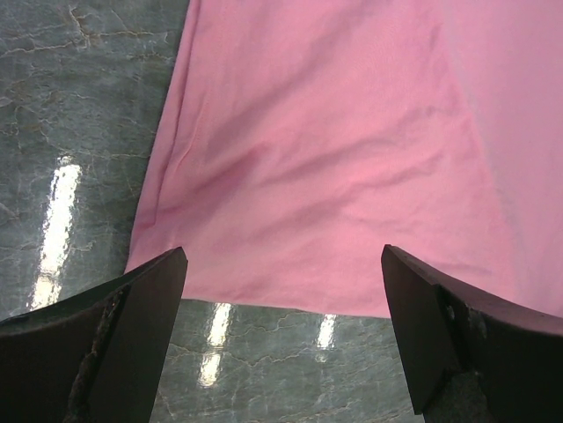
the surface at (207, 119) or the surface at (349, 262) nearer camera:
surface at (207, 119)
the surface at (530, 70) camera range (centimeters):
34.9
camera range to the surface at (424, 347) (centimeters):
10.4
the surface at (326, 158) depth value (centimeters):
25.9
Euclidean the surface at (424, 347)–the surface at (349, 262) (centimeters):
17.6
